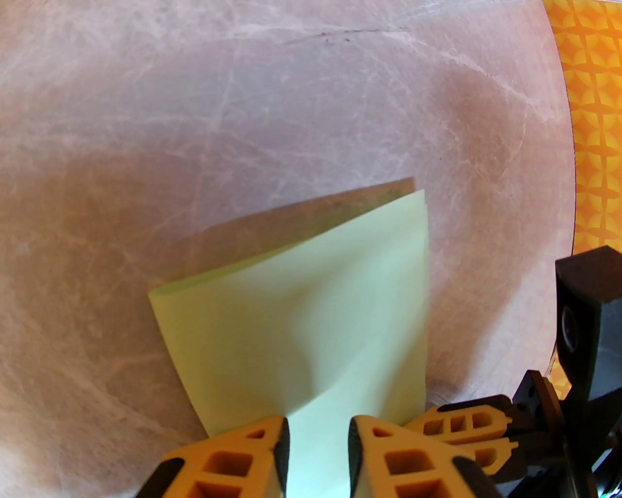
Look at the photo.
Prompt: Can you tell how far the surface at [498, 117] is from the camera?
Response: Roughly 0.149 metres.

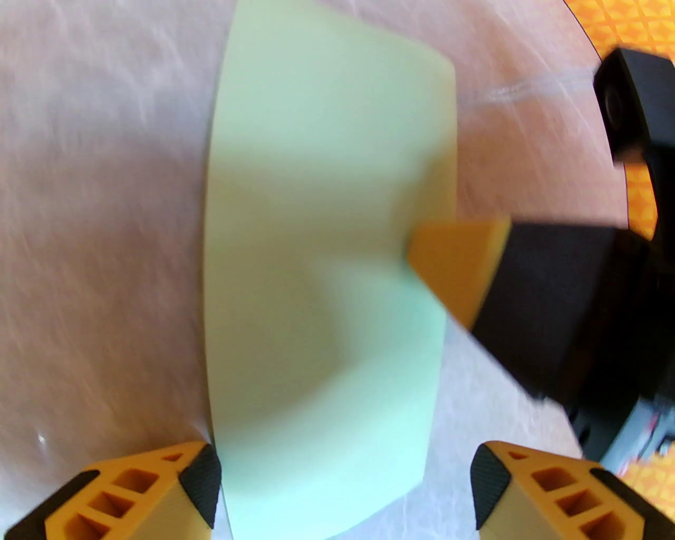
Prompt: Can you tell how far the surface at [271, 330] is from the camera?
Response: Roughly 0.100 metres.

